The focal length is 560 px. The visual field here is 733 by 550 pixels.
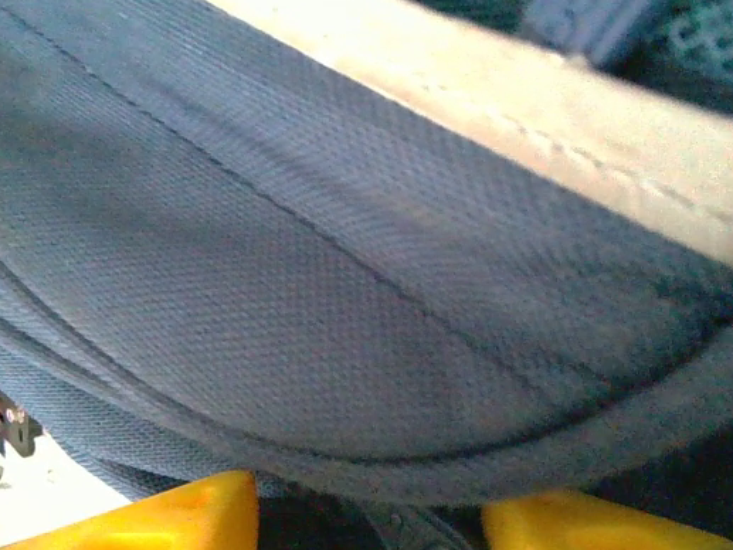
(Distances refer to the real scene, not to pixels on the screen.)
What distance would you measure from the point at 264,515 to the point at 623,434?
61mm

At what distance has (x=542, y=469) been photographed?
6.3cm

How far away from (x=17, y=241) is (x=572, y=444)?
84 mm

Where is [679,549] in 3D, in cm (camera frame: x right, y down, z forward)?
(3.7, 3.3, 6.5)

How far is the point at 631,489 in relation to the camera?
7.9 cm

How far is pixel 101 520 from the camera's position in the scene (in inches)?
2.83

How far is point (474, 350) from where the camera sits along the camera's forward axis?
0.069 meters

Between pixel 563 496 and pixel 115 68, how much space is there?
0.316ft

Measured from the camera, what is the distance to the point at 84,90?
9.6 cm

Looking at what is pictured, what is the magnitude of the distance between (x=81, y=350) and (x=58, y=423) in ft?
0.083

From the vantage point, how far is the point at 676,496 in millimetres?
78

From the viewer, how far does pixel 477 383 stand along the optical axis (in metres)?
0.067

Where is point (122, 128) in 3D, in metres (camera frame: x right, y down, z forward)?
(-0.040, -0.024, 0.091)

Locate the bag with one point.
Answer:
[340,255]

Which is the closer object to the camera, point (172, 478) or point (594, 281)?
point (594, 281)

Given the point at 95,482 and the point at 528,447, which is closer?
the point at 528,447

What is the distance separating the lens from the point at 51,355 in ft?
0.288

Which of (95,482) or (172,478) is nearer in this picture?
(172,478)
